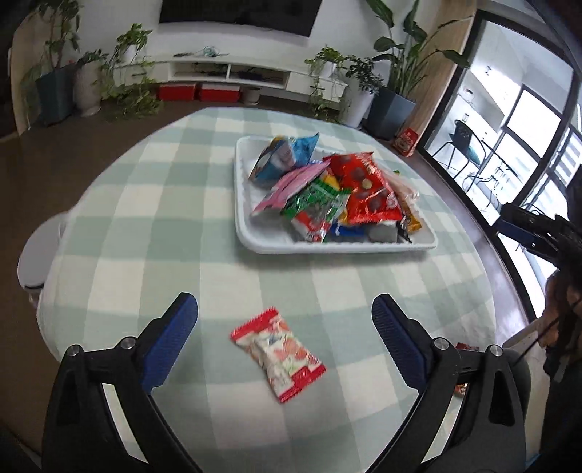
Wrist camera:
Straight-line distance, the point at x=393, y=233 to the point at x=351, y=378 in centimeters?
18.5

How much more remote from the camera is the point at x=393, y=233 than the point at x=351, y=378 in centimeters?
9.5

Estimate the depth separation of the point at x=316, y=132 relative to the point at x=106, y=282. [centimeters]
32.5

